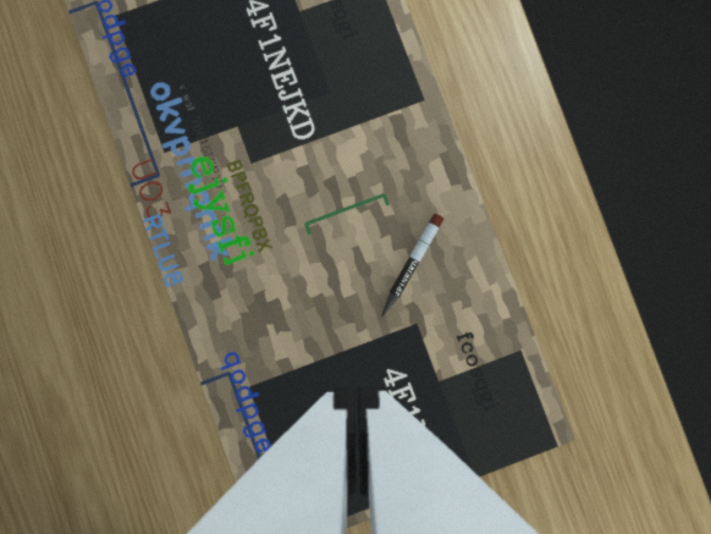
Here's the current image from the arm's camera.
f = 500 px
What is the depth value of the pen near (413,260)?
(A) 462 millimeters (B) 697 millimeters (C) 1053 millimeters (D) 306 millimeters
(A)
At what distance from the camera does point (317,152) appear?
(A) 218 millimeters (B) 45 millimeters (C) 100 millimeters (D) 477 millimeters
(D)
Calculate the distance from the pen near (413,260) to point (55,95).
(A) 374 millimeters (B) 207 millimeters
(A)
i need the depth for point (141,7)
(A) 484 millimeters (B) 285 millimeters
(A)
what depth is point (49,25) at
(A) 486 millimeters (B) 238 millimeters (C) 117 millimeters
(A)
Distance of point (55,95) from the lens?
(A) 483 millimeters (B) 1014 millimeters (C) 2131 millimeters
(A)
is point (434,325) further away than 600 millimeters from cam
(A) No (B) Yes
(A)
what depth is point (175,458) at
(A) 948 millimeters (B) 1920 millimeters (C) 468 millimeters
(C)
